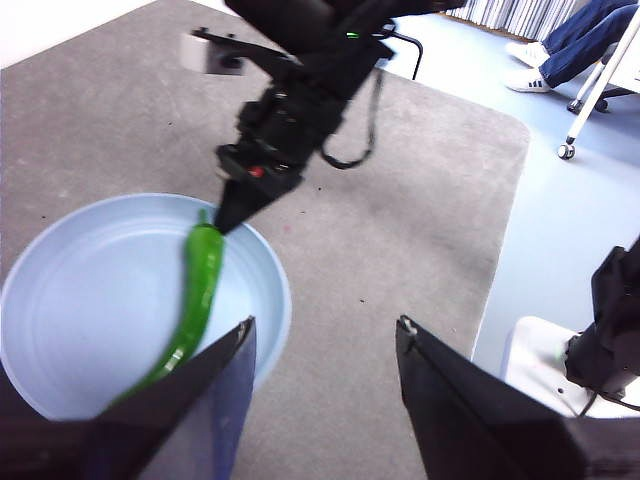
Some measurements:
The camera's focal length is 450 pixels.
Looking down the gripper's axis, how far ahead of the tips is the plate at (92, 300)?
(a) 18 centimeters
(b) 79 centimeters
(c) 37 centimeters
a
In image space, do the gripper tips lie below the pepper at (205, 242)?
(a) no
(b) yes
b
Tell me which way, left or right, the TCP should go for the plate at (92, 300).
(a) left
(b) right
a
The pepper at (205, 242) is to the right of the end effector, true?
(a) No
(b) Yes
a
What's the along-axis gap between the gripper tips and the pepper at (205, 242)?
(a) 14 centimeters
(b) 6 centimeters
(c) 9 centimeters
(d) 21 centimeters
d
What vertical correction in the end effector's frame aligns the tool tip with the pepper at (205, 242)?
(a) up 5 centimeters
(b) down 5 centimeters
b
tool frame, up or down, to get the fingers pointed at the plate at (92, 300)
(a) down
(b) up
a
